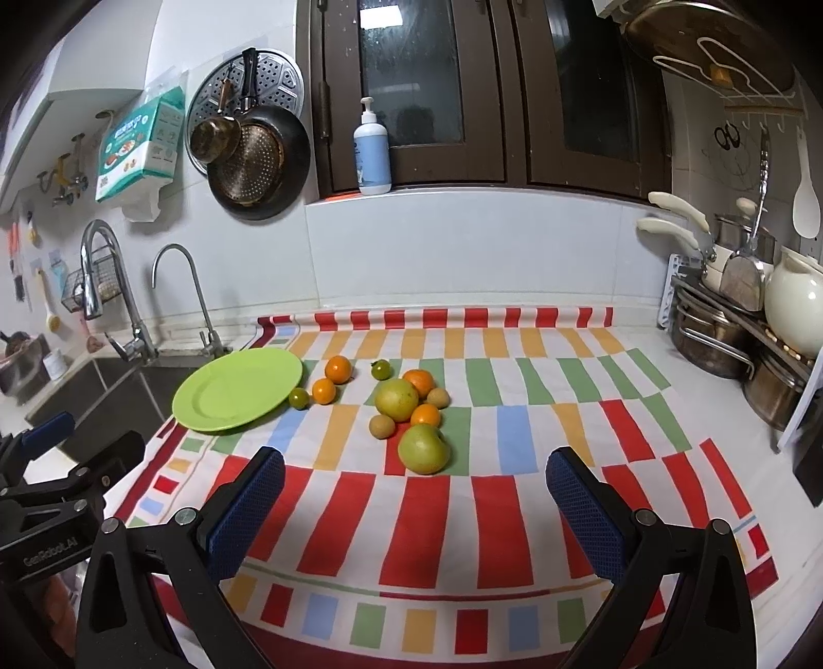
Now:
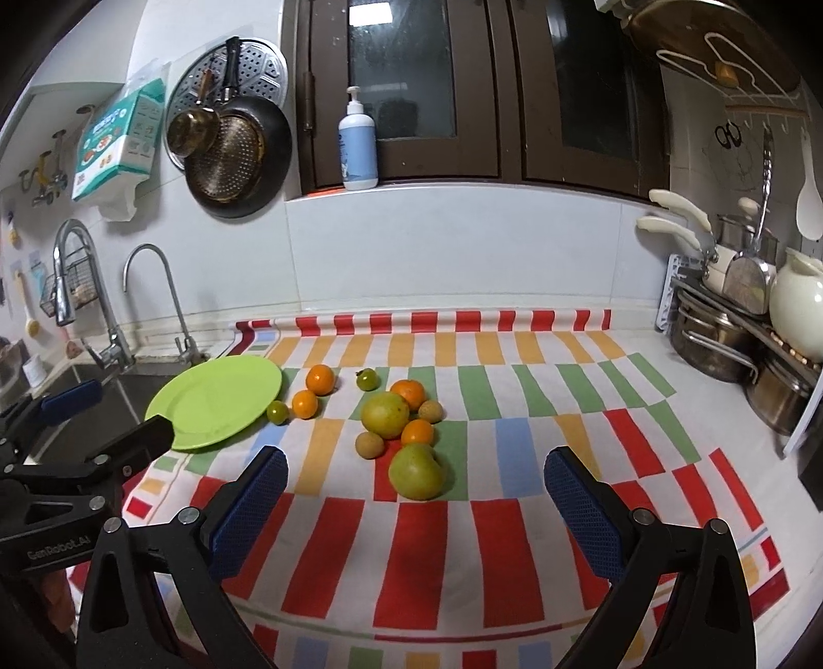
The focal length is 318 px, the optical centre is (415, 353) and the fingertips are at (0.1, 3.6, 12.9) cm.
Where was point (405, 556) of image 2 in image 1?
[410, 523]
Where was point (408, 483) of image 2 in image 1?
[415, 458]
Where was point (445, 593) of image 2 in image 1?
[443, 557]
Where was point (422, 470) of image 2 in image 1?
[428, 446]
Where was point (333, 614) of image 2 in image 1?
[343, 573]
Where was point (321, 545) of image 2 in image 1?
[335, 513]
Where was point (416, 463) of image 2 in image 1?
[423, 440]
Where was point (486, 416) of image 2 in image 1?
[489, 403]
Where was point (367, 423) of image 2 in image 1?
[380, 407]
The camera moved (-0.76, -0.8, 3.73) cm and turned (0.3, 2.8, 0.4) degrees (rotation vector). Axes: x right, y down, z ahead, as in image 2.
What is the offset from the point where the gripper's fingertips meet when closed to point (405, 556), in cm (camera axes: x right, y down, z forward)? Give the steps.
Same point in image 1: (410, 523)
Lens distortion: too large to triangulate
Depth by eye ≈ 21.0 cm
Right of the camera ≈ -0.8 cm
Down from the camera ≈ 15.6 cm
From the fingertips = (right, down, depth) − fingertips = (-0.8, 15.6, 21.0) − (0.1, 3.6, 12.9) = (-0.9, 12.0, 8.1) cm
If I closed now, would that point be between the fingertips? no
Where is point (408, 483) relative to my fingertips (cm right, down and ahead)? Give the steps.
Same point in image 1: (415, 458)
Lens distortion: too large to triangulate
Depth by eye ≈ 24.1 cm
Right of the camera ≈ -0.6 cm
Down from the camera ≈ 10.5 cm
From the fingertips = (right, down, depth) − fingertips = (-0.6, 10.5, 24.1) − (0.1, 3.6, 12.9) = (-0.7, 6.9, 11.2) cm
If I closed now, would that point be between the fingertips? no
